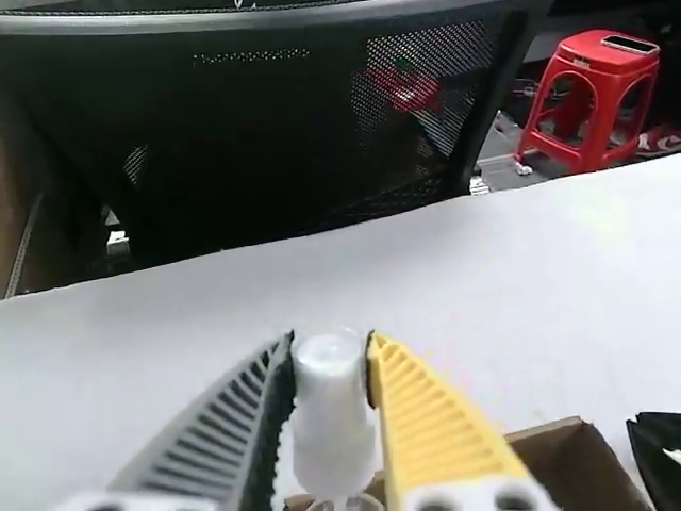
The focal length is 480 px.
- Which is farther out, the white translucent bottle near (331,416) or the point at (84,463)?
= point at (84,463)
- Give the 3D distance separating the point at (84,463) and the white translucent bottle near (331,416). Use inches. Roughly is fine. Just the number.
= 9
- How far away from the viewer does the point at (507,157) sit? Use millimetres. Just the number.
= 1453
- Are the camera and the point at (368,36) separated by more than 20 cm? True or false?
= true
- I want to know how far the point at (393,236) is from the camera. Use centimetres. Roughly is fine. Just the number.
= 41
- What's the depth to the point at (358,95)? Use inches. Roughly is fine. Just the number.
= 17
